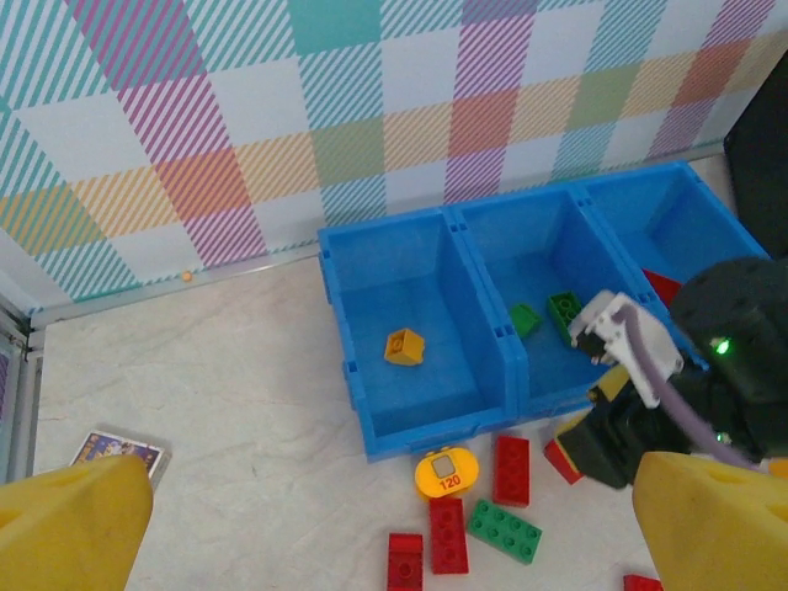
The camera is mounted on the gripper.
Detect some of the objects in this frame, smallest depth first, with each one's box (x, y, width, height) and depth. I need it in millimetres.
- red toy brick: [387, 533, 37, 58], 431 mm
- red toy brick: [428, 497, 41, 78], 444 mm
- green toy brick: [467, 500, 75, 64], 449 mm
- yellow digital timer: [415, 447, 64, 52], 467 mm
- red toy brick: [492, 436, 37, 71], 478 mm
- yellow toy brick: [384, 329, 41, 37], 543 mm
- green toy brick: [510, 304, 32, 35], 576 mm
- blue plastic bin: [319, 209, 199, 251], 616 mm
- blue plastic bin: [582, 163, 185, 120], 628 mm
- blue plastic bin: [452, 185, 186, 234], 640 mm

